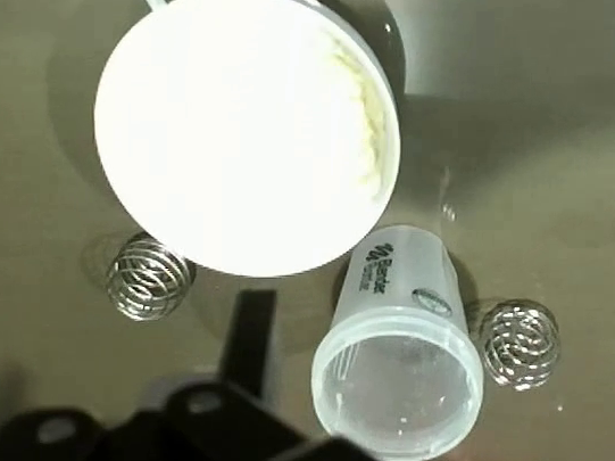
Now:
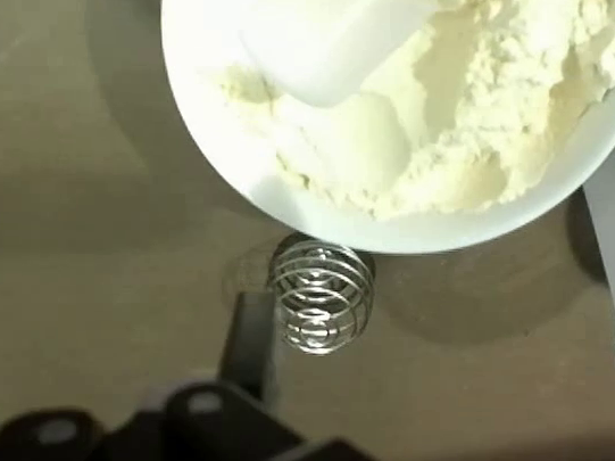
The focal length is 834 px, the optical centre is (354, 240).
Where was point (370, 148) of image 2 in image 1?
[211, 193]
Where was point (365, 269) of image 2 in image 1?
[188, 273]
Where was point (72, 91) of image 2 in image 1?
[27, 83]
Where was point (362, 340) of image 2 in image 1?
[166, 320]
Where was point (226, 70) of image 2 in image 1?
[136, 114]
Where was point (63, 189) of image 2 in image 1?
out of view
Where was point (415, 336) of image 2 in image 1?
[210, 332]
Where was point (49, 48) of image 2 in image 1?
[22, 50]
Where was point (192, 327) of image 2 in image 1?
[51, 273]
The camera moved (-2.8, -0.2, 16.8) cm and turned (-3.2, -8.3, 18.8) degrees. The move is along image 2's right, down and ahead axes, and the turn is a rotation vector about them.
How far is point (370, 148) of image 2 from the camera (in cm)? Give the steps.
In image 1: (211, 193)
Lens distortion: small
With the camera's turn undone = (211, 193) rotated by (3.2, 8.3, -18.8) degrees = (316, 177)
Shift in x = 316 - 370 = -54 px
Pixels from centre = 316 - 354 = -38 px
Depth = (focal length × move right - pixels from centre × move ahead) / shift = (834 × (-2.8) - (-38) × 16.8) / (-54) = (-2335.2 - (-638.4)) / (-54) = -1696.8 / (-54) = 31.4 cm
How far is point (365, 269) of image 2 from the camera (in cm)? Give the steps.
In image 1: (188, 273)
Lens distortion: small
With the camera's turn undone = (188, 273) rotated by (3.2, 8.3, -18.8) degrees = (321, 258)
Shift in x = 321 - 365 = -44 px
Pixels from centre = 321 - 354 = -33 px
Depth = (focal length × move right - pixels from centre × move ahead) / shift = (834 × (-2.8) - (-33) × 16.8) / (-44) = (-2335.2 - (-554.4)) / (-44) = -1780.8 / (-44) = 40.5 cm
